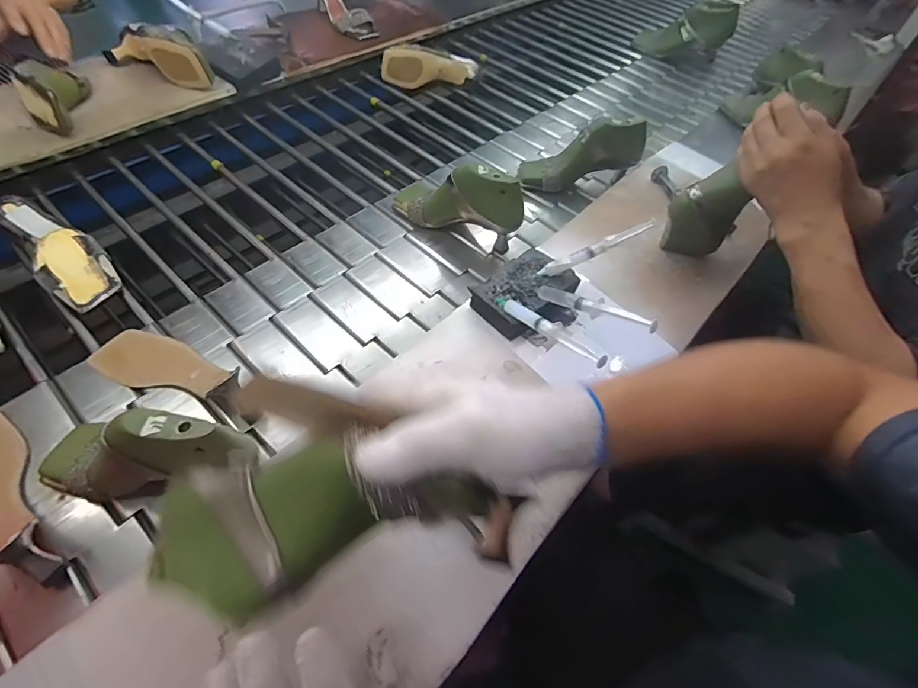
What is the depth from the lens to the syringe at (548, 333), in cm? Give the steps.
Opposite edges: (498, 300), (606, 363)
Actual size across the line of sight: about 14.1 cm
Size in pixels = sqrt((606 - 498)^2 + (363 - 300)^2) = 125 px
Focal length: about 450 px
Distance = focal length * actual size / size in pixels = 450 * 14.1 / 125 = 50.8 cm
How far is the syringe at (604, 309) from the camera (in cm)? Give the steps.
Opposite edges: (537, 290), (656, 328)
Actual size across the line of sight: about 14.5 cm
Size in pixels = sqrt((656 - 537)^2 + (328 - 290)^2) = 125 px
Distance = focal length * actual size / size in pixels = 450 * 14.5 / 125 = 52.2 cm
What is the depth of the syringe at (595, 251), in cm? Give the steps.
Opposite edges: (536, 276), (654, 223)
Actual size across the line of sight: about 16.9 cm
Size in pixels = sqrt((654 - 536)^2 + (276 - 223)^2) = 129 px
Distance = focal length * actual size / size in pixels = 450 * 16.9 / 129 = 59.0 cm
